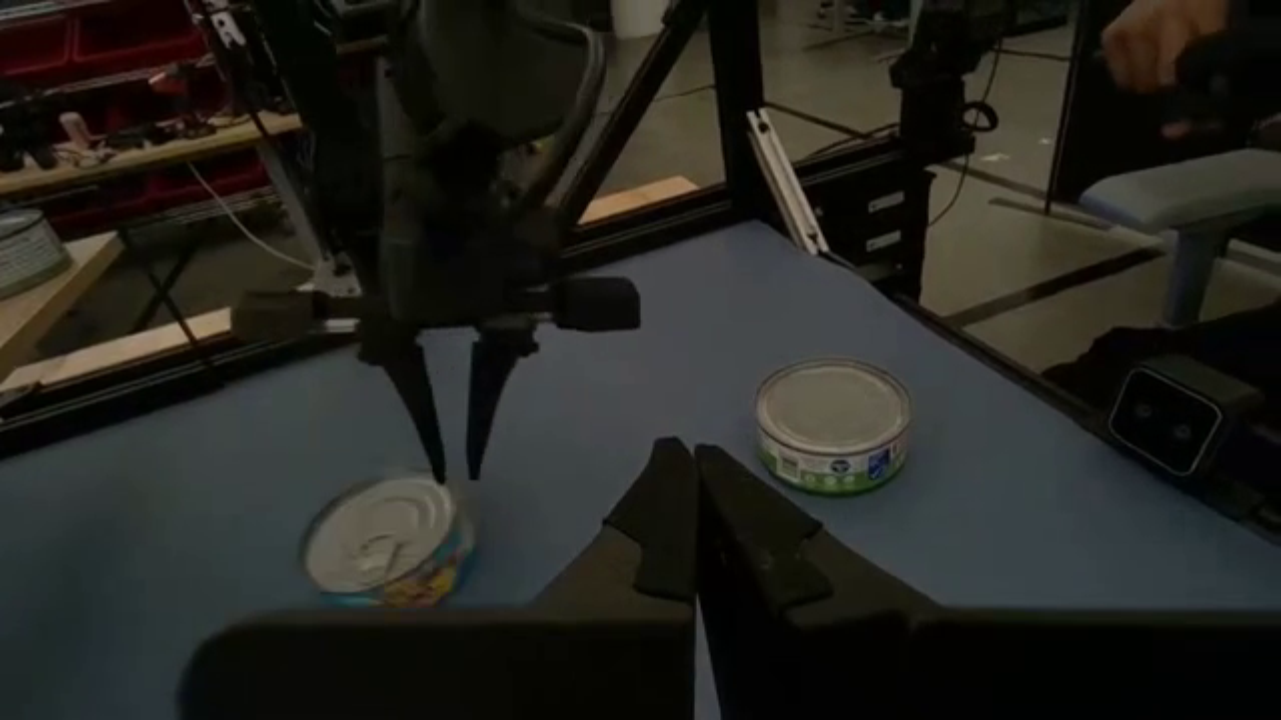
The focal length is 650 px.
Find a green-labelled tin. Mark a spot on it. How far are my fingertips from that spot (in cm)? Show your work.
Where the fingertips would meet: at (705, 478), depth ≈ 11.0 cm
Green-labelled tin: at (833, 407), depth ≈ 35.8 cm
Ahead = object depth - fingertip depth = 35.8 - 11.0 = 24.8 cm
Right of the fingertips ≈ 9.4 cm
Down from the fingertips ≈ 0.4 cm
Total distance = √(ahead² + right² + down²) = √(24.8² + 9.4² + 0.4²) = 26.5 cm
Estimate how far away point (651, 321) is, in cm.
53.4
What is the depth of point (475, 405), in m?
0.33
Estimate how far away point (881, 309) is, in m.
0.49
